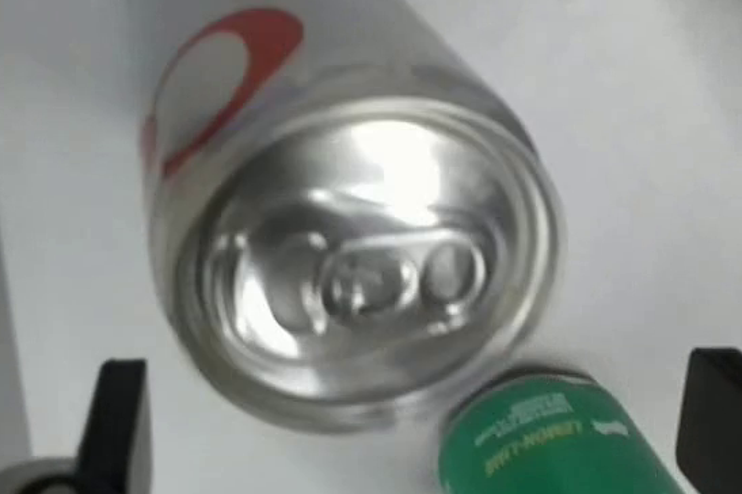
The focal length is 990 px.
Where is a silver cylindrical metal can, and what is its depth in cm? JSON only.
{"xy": [350, 170], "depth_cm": 13.4}
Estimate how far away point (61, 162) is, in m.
0.234
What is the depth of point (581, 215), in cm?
26.1
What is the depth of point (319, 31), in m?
0.148
